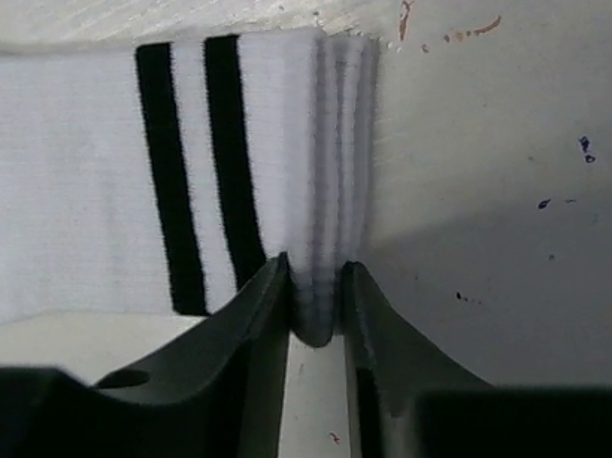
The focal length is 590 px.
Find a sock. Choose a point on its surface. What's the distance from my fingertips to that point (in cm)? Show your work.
Where the fingertips would meet: pixel (317, 273), depth ~ 14.9 cm
Sock: pixel (109, 181), depth ~ 16.0 cm
Forward = object depth - fingertip depth = 16.0 - 14.9 = 1.1 cm
Right of the fingertips ~ -5.8 cm
Down from the fingertips ~ -2.4 cm
Straight-line distance = sqrt(forward**2 + right**2 + down**2) = sqrt(1.1**2 + (-5.8)**2 + (-2.4)**2) = 6.4 cm
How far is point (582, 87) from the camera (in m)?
0.13
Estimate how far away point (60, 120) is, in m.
0.16
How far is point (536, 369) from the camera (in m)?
0.15
